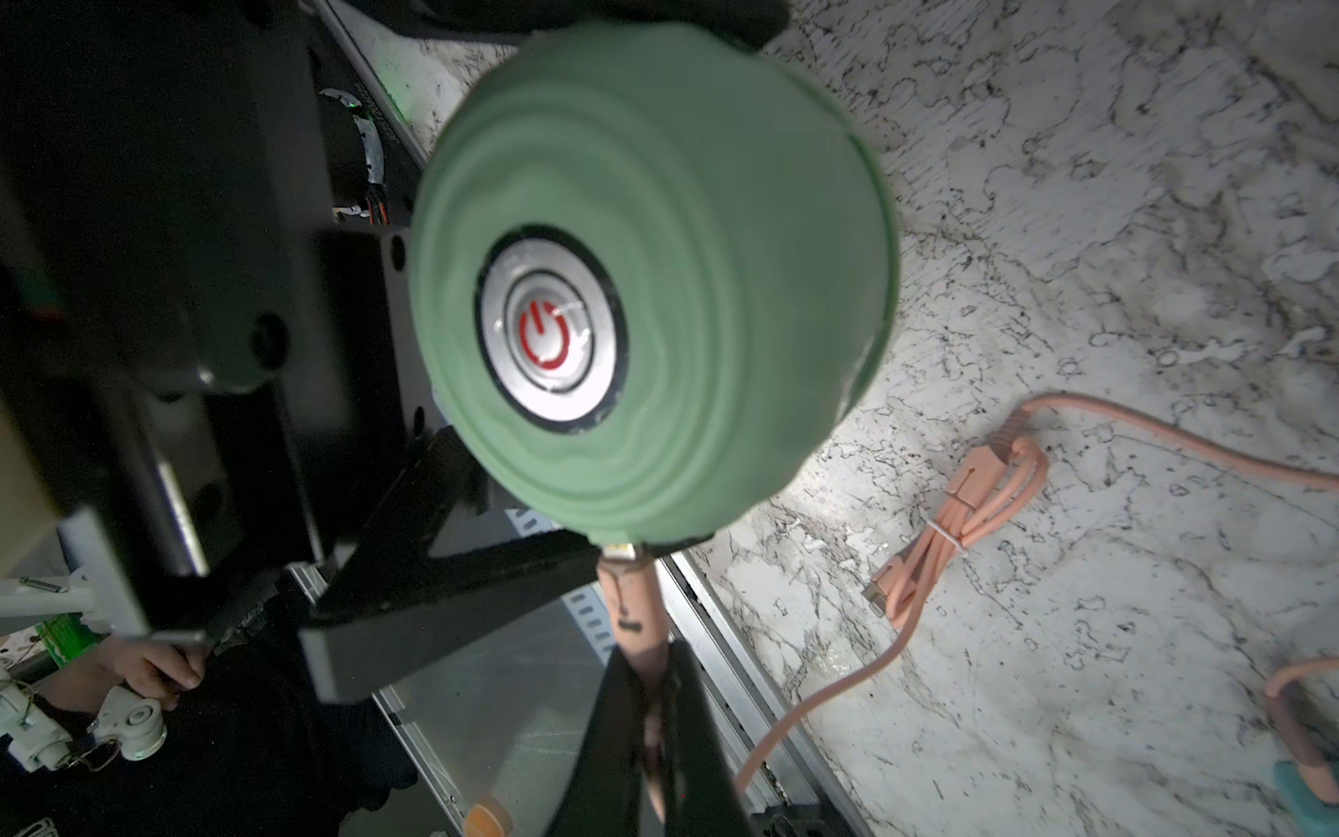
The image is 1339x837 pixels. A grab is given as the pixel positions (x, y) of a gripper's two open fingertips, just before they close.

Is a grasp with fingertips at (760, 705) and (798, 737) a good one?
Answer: Yes

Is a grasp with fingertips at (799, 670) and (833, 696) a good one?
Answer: No

